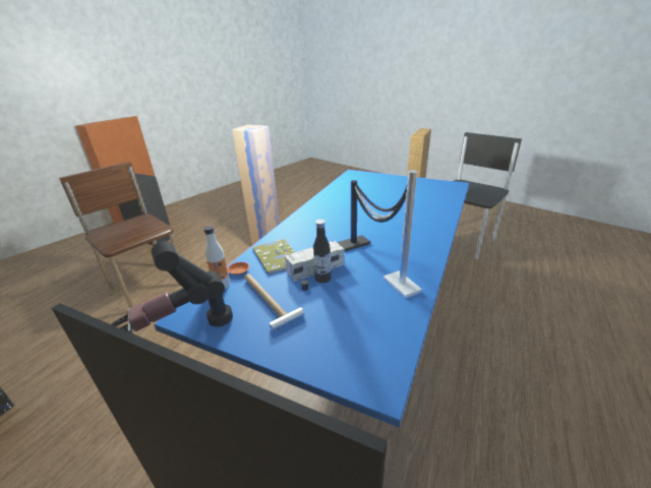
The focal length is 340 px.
**How far away from the viewer does the book @ x=273, y=255 sit?
[A] 2.81 m [B] 5.83 m [C] 1.35 m**
[C]

**For this image, is the bottle @ x=216, y=256 less than 2.3 m away from the camera?
[A] No [B] Yes**
[B]

**Please compute the straight-line distance between the book @ x=273, y=255 and the box @ x=305, y=261.
[A] 0.37 m [B] 0.20 m [C] 0.68 m [D] 0.11 m**
[B]

**I want to know how far the box @ x=305, y=261 is from the camera.
[A] 0.37 m [B] 1.20 m [C] 0.67 m [D] 2.17 m**
[B]

